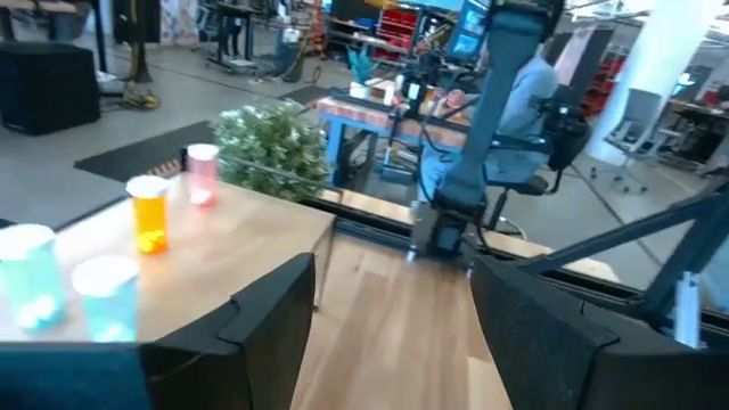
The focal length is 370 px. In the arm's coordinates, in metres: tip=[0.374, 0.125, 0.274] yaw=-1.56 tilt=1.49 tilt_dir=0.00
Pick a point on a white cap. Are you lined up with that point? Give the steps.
White cap: at (99, 275)
Where the gripper would land if it went straight down: below the picture
Error right in the picture ≈ -0.140 m
Error up in the picture ≈ 0.070 m
Picture right, in the arm's axes = (cos(yaw), sin(yaw)) = (cos(-1.56), sin(-1.56)) = (0.011, -1.000)
Picture up, in the arm's axes = (-sin(yaw), cos(yaw)) = (1.000, 0.011)
Move = error right × picture right + error up × picture up = -0.140 × (0.011, -1.000) + 0.070 × (1.000, 0.011) = (0.068, 0.141) m
Target = tip + move = (0.374, 0.125) + (0.068, 0.141) = (0.442, 0.266) m
Length of the move = √(0.068² + 0.141²) = 0.157 m
Lined up (within 0.02 m)? 0.157 ≥ 0.02, so no
